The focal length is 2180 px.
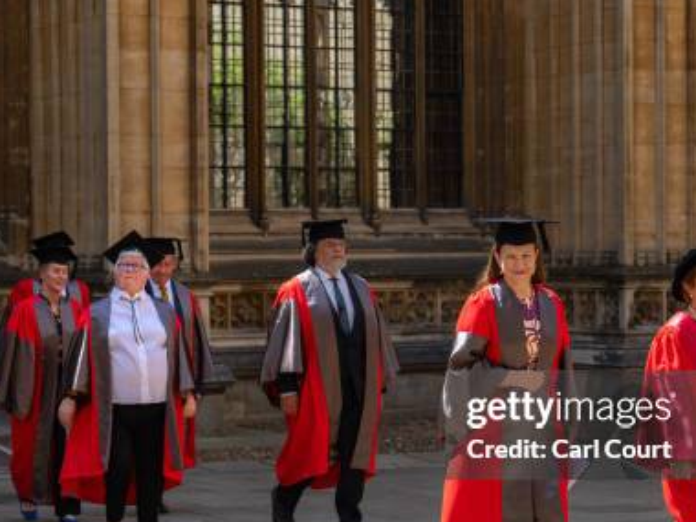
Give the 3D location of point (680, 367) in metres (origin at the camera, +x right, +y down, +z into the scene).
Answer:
(1.44, 0.46, 9.44)

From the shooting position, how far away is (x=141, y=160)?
1748 cm

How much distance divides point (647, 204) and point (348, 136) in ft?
9.81

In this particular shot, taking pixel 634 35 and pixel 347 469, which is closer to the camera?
pixel 347 469

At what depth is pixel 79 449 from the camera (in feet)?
37.9

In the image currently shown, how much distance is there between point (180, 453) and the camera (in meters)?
11.7

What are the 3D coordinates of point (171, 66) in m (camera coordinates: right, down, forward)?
(-1.42, -1.56, 17.56)

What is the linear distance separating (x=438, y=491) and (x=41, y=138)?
18.5ft

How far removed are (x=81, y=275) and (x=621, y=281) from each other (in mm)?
5115

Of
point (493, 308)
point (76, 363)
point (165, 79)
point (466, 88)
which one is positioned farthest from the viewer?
point (466, 88)

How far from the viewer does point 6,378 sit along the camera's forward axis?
43.5ft

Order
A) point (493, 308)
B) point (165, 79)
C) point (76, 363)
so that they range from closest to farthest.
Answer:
1. point (493, 308)
2. point (76, 363)
3. point (165, 79)

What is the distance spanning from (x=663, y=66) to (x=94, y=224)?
5602mm

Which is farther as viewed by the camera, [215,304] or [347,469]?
[215,304]

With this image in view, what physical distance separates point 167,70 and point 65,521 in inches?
224

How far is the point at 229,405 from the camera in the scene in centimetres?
1857

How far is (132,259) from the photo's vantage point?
1147 centimetres

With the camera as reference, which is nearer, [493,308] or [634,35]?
[493,308]

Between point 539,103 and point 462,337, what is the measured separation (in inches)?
462

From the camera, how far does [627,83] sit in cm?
1974

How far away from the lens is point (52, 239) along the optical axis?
13463mm

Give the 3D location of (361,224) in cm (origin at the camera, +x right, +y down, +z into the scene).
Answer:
(13, -35, 2084)

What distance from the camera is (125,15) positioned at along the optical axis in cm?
1741
